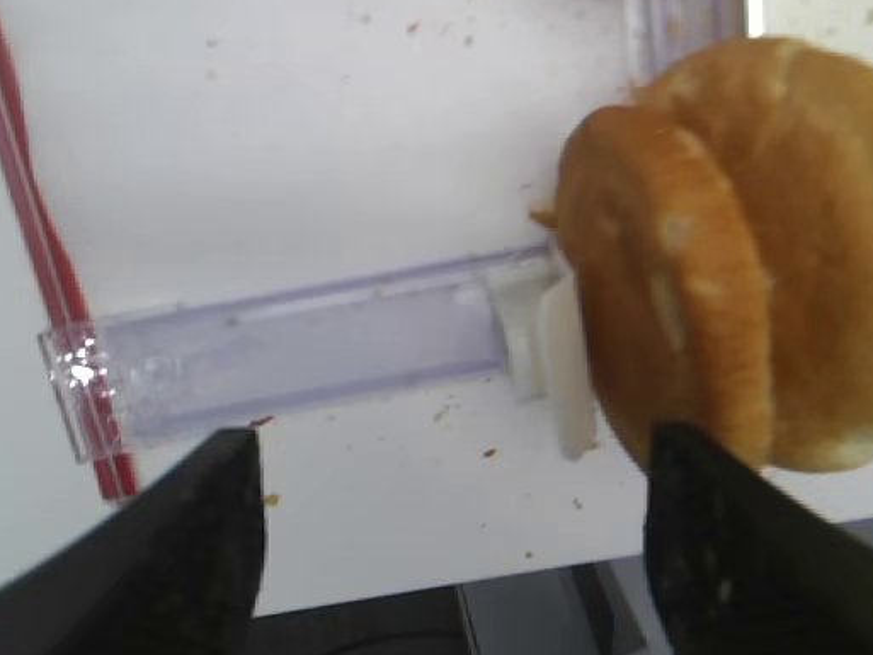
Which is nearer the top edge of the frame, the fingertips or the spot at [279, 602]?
The fingertips are closer to the top edge than the spot at [279, 602].
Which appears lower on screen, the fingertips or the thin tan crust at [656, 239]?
In the image, the fingertips appear lower than the thin tan crust at [656, 239].
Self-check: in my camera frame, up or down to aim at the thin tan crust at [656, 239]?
Going by the hand-eye camera, the hand must shift toward the thin tan crust at [656, 239] up.
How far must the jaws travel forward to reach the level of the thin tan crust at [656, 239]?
Moving straight along its axis, the tool tip reaches the level of the thin tan crust at [656, 239] after 39 millimetres.
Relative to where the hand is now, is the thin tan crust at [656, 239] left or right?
From the hand's current position, the thin tan crust at [656, 239] is to the right.
